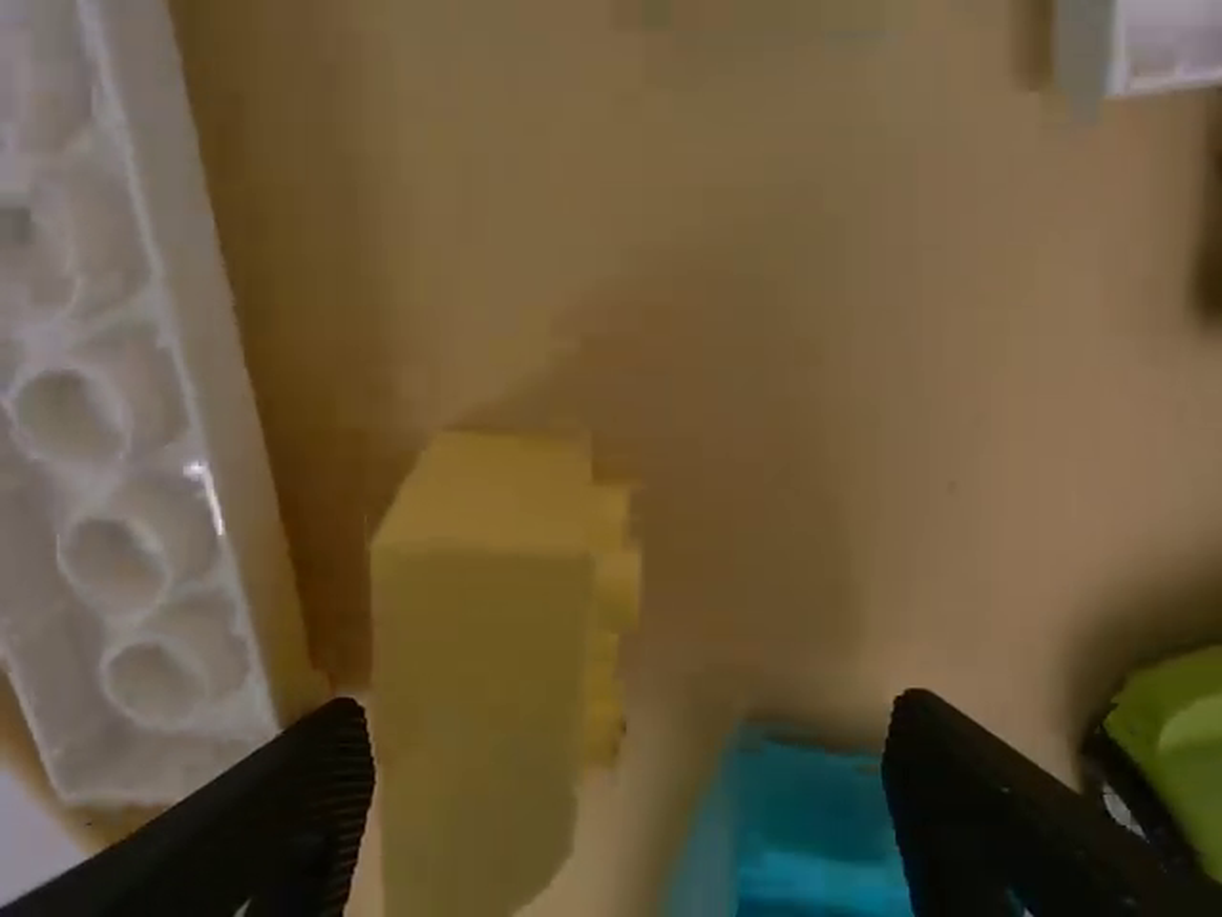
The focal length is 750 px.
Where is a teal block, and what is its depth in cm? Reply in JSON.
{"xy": [814, 833], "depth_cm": 9.9}
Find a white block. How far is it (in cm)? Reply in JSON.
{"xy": [161, 438], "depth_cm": 8.2}
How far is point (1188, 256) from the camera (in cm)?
9.2
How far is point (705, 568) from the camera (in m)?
0.103
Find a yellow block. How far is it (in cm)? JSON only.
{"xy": [482, 669], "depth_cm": 7.2}
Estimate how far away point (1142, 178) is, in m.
0.089
